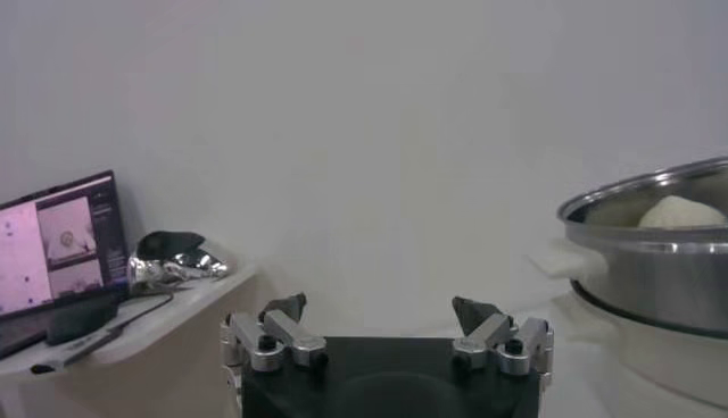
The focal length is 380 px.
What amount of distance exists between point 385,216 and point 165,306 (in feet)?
1.264

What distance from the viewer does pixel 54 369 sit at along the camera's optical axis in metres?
0.374

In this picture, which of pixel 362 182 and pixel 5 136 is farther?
pixel 5 136

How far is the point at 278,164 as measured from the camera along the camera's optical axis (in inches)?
28.25

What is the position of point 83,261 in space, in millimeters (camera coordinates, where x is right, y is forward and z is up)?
(-573, 752, -104)

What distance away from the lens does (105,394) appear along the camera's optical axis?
82.6 centimetres

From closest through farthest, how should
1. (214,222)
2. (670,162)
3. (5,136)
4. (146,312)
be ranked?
(146,312)
(670,162)
(214,222)
(5,136)

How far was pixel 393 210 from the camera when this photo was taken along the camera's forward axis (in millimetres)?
693

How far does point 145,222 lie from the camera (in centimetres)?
77.1

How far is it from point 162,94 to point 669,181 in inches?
33.08

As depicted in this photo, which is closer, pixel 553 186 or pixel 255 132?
pixel 553 186

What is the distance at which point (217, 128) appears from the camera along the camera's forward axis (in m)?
0.730

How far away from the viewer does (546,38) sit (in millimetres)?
621

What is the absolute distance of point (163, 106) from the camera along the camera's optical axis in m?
0.745

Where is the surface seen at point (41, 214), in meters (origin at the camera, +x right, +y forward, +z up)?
(-0.683, 0.779, -0.007)

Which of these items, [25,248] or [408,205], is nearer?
[408,205]

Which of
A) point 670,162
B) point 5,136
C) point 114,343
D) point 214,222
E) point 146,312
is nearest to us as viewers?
point 114,343

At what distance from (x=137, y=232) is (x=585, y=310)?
31.82 inches

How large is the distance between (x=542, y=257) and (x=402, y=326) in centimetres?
42.1

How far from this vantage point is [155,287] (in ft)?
2.251

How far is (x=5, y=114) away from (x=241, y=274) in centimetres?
65.7

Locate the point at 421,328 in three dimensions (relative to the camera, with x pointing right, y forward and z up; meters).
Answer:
(0.105, 0.706, -0.223)

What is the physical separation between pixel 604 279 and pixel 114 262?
820 mm
